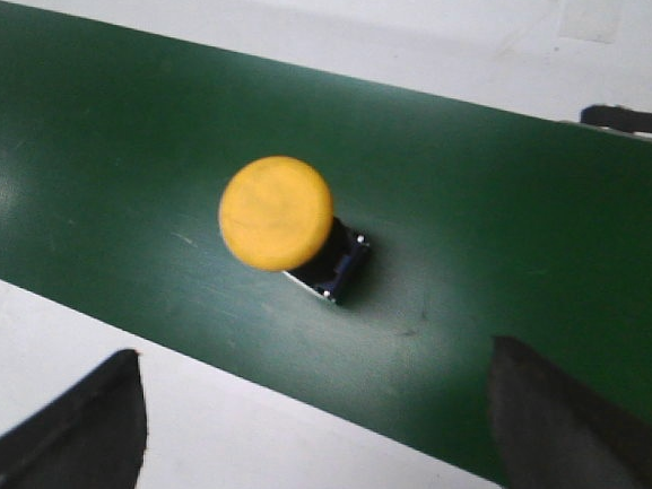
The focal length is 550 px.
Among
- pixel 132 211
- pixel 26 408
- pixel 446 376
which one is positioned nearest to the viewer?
pixel 446 376

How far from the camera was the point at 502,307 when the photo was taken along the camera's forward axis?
227 mm

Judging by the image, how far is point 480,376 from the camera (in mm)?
223

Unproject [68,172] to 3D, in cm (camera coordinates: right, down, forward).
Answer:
(-13.2, -3.7, 28.3)

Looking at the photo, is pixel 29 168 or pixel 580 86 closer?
pixel 29 168

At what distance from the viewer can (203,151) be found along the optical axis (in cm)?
27.0

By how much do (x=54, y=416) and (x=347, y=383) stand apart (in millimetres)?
158

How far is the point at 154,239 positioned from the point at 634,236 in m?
0.21

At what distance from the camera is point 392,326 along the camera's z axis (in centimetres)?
23.4

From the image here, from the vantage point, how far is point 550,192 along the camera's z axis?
23.3cm

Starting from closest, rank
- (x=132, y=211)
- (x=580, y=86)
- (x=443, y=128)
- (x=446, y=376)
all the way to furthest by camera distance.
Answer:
(x=446, y=376), (x=443, y=128), (x=132, y=211), (x=580, y=86)

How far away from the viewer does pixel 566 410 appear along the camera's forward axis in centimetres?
8.6

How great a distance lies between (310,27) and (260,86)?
105mm

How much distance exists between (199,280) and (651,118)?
0.713 feet

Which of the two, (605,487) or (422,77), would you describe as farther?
(422,77)

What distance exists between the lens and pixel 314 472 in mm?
294

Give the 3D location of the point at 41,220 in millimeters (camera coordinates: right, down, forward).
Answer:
(-144, -12, 279)

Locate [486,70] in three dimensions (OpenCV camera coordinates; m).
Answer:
(0.093, -0.101, 0.323)

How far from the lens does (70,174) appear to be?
28.2cm

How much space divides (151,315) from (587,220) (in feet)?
0.64

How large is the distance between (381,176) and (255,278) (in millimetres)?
73

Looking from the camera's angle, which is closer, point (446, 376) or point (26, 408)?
point (446, 376)

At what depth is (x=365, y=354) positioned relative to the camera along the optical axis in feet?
0.77
